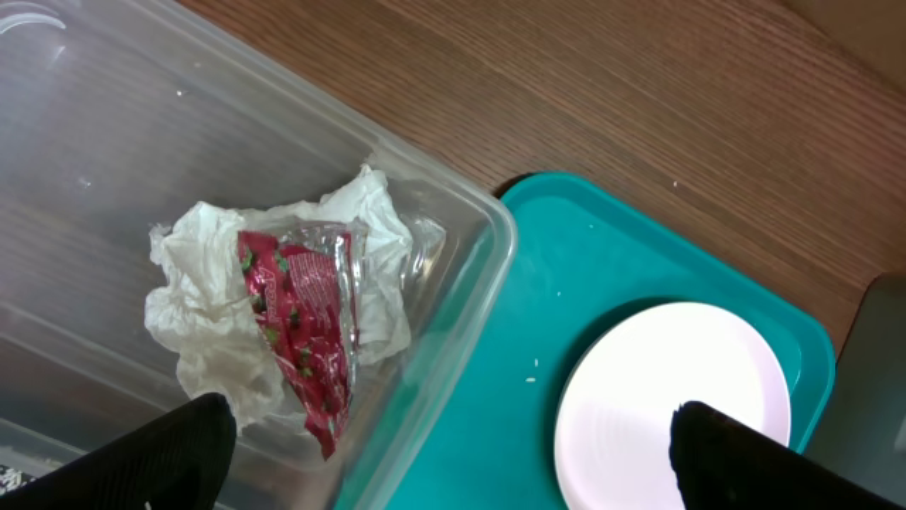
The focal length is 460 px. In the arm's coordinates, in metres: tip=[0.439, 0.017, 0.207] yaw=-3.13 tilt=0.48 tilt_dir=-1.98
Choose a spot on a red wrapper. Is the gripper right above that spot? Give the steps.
Red wrapper: pixel (300, 267)
Going straight down, the gripper lands at: (390, 307)
Gap right in the picture ≈ -0.048 m
Gap up in the picture ≈ 0.025 m
Picture right, in the arm's axes = (cos(yaw), sin(yaw)) = (cos(-3.13), sin(-3.13)) = (-1.000, -0.012)
Picture up, in the arm's axes = (-sin(yaw), cos(yaw)) = (0.012, -1.000)
Move = gap right × picture right + gap up × picture up = -0.048 × (-1.000, -0.012) + 0.025 × (0.012, -1.000) = (0.048, -0.024) m
Goal = tip + move = (0.439, 0.017) + (0.048, -0.024) = (0.487, -0.007) m
Length of the move = √(0.048² + (-0.024)²) = 0.054 m
Lined up (within 0.02 m)? 0.054 ≥ 0.02, so no
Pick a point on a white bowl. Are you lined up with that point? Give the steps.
White bowl: pixel (684, 353)
Going straight down, the gripper lands at: (390, 307)
Gap right in the picture ≈ 0.217 m
Gap up in the picture ≈ -0.042 m
Picture right, in the arm's axes = (cos(yaw), sin(yaw)) = (cos(-3.13), sin(-3.13)) = (-1.000, -0.012)
Picture up, in the arm's axes = (-sin(yaw), cos(yaw)) = (0.012, -1.000)
Move = gap right × picture right + gap up × picture up = 0.217 × (-1.000, -0.012) + (-0.042) × (0.012, -1.000) = (-0.218, 0.039) m
Goal = tip + move = (0.439, 0.017) + (-0.218, 0.039) = (0.221, 0.056) m
Length of the move = √((-0.218)² + 0.039²) = 0.221 m
Lined up (within 0.02 m)? 0.221 ≥ 0.02, so no
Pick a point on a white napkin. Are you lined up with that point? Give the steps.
White napkin: pixel (200, 319)
Going straight down, the gripper lands at: (390, 307)
Gap right in the picture ≈ -0.103 m
Gap up in the picture ≈ -0.005 m
Picture right, in the arm's axes = (cos(yaw), sin(yaw)) = (cos(-3.13), sin(-3.13)) = (-1.000, -0.012)
Picture up, in the arm's axes = (-sin(yaw), cos(yaw)) = (0.012, -1.000)
Move = gap right × picture right + gap up × picture up = -0.103 × (-1.000, -0.012) + (-0.005) × (0.012, -1.000) = (0.103, 0.006) m
Goal = tip + move = (0.439, 0.017) + (0.103, 0.006) = (0.542, 0.023) m
Length of the move = √(0.103² + 0.006²) = 0.103 m
Lined up (within 0.02 m)? 0.103 ≥ 0.02, so no
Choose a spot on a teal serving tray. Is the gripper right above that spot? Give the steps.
Teal serving tray: pixel (602, 264)
Going straight down, the gripper lands at: (390, 307)
Gap right in the picture ≈ 0.152 m
Gap up in the picture ≈ 0.024 m
Picture right, in the arm's axes = (cos(yaw), sin(yaw)) = (cos(-3.13), sin(-3.13)) = (-1.000, -0.012)
Picture up, in the arm's axes = (-sin(yaw), cos(yaw)) = (0.012, -1.000)
Move = gap right × picture right + gap up × picture up = 0.152 × (-1.000, -0.012) + 0.024 × (0.012, -1.000) = (-0.152, -0.026) m
Goal = tip + move = (0.439, 0.017) + (-0.152, -0.026) = (0.287, -0.009) m
Length of the move = √((-0.152)² + (-0.026)²) = 0.154 m
Lined up (within 0.02 m)? 0.154 ≥ 0.02, so no
